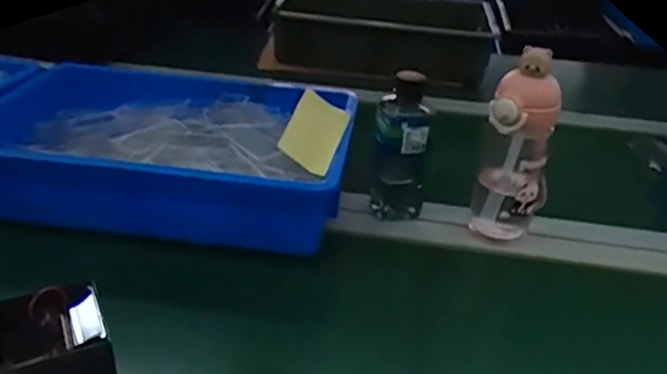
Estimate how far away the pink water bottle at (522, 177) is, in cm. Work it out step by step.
Edge pixels: (538, 47), (501, 240)
Actual size ≈ 20.6 cm
Apparent size = √((538 − 501)² + (240 − 47)²) = 197 px
Focal length ≈ 600 px
Depth = focal length × actual size ÷ apparent size = 600 × 20.6 ÷ 197 = 62.7 cm
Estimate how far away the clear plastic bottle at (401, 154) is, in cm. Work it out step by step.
Edge pixels: (409, 70), (392, 220)
Actual size ≈ 16.9 cm
Apparent size = √((409 − 392)² + (220 − 70)²) = 151 px
Depth = focal length × actual size ÷ apparent size = 600 × 16.9 ÷ 151 = 67.2 cm
